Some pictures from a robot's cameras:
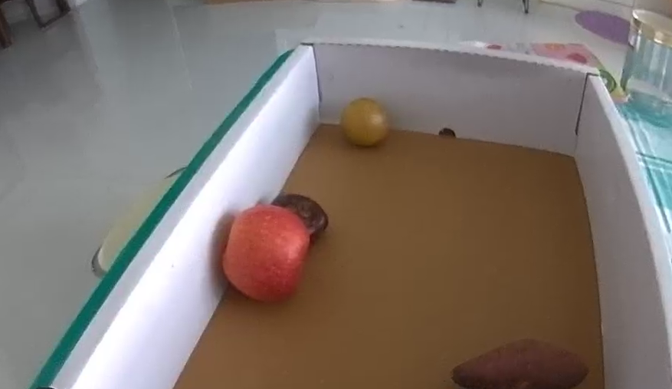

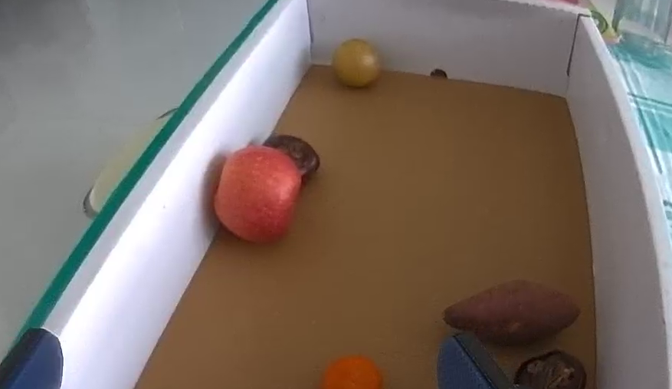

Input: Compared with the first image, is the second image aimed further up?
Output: no
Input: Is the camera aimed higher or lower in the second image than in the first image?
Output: lower
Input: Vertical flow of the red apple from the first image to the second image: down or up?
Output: up
